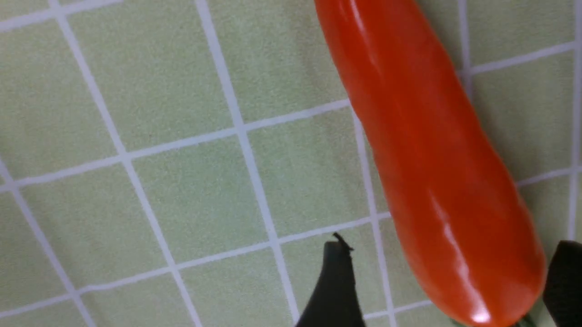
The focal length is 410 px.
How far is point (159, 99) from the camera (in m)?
0.129
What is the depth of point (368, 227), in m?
0.161
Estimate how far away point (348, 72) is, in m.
0.121
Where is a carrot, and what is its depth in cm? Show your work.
Pixel: (423, 150)
Endpoints: (379, 175), (485, 135)
Size in pixels = √((485 − 379)² + (175 − 135)²) = 113 px
True size ≈ 3.4 cm
Depth = focal length × true size ÷ size in pixels = 410 × 3.4 ÷ 113 = 12.3 cm
